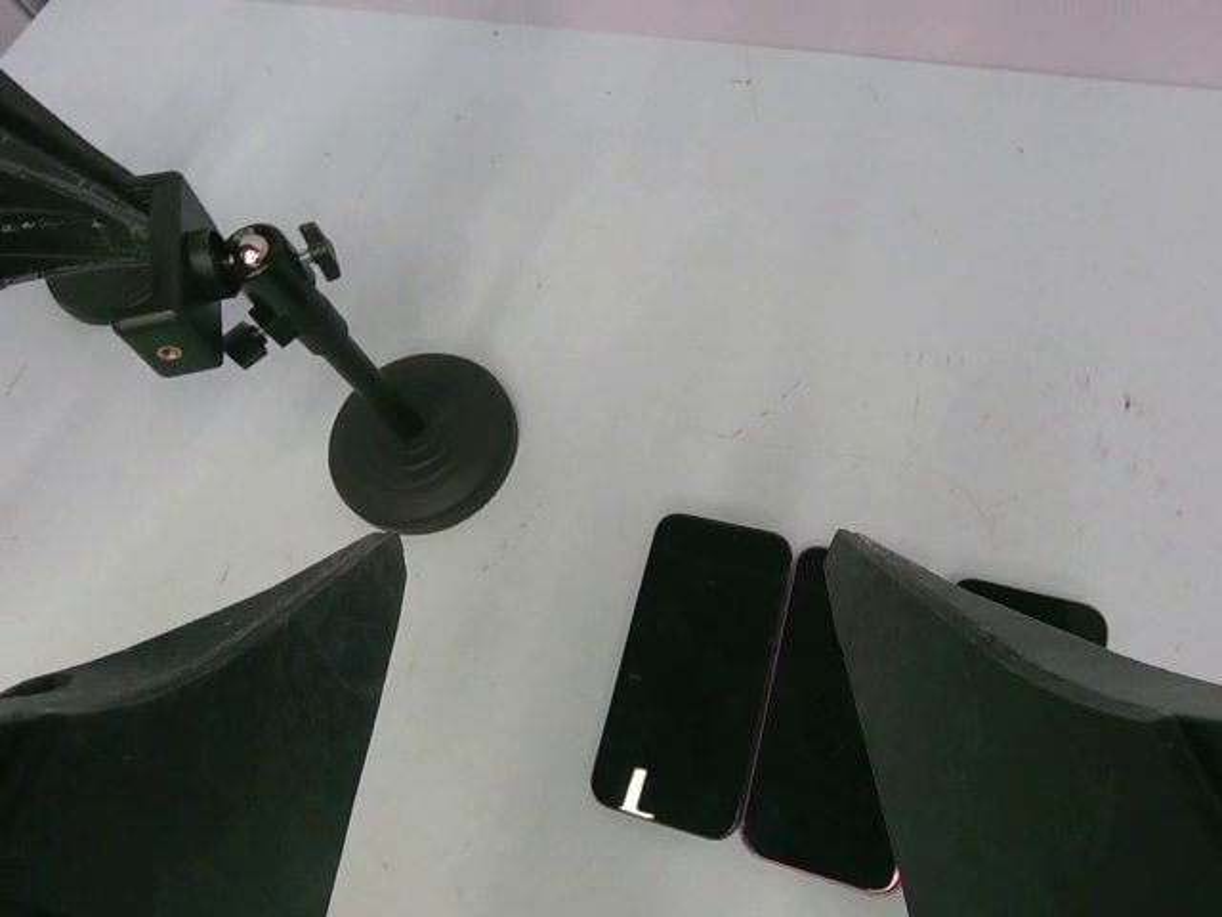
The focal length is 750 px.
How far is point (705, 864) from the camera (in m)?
0.333
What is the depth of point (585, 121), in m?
0.532
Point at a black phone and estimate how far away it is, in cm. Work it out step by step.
Position in the image: (673, 765)
Endpoints: (660, 824), (724, 525)
Span in pixels = √((724 - 660)² + (824 - 525)²) = 306 px
Real span ≈ 14.5 cm
Distance from the camera = focal length × real span / span in pixels = 750 × 14.5 / 306 = 35.5 cm
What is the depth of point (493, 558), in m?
0.407
